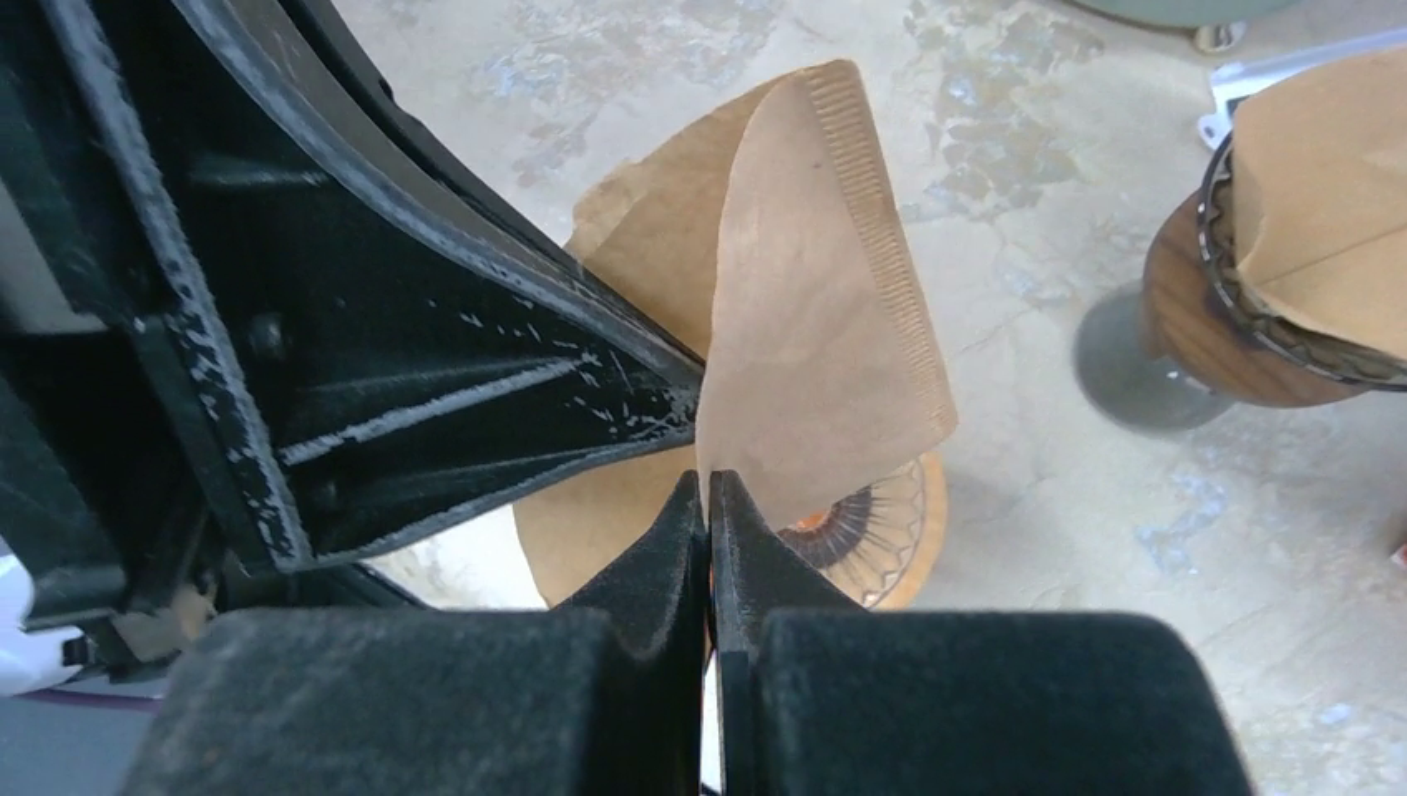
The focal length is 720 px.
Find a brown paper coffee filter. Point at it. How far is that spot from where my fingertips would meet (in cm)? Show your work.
Where the fingertips would meet: at (709, 483), depth: about 15.0 cm
Brown paper coffee filter: at (1321, 125), depth: about 21.9 cm
Ahead = object depth - fingertip depth = 21.9 - 15.0 = 6.9 cm
Right of the fingertips: about 18.8 cm
Down from the fingertips: about -10.3 cm
Distance = sqrt(ahead^2 + right^2 + down^2) = sqrt(6.9^2 + 18.8^2 + (-10.3)^2) = 22.5 cm
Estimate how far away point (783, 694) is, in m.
0.033
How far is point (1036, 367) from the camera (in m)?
0.428
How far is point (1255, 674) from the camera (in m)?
0.381
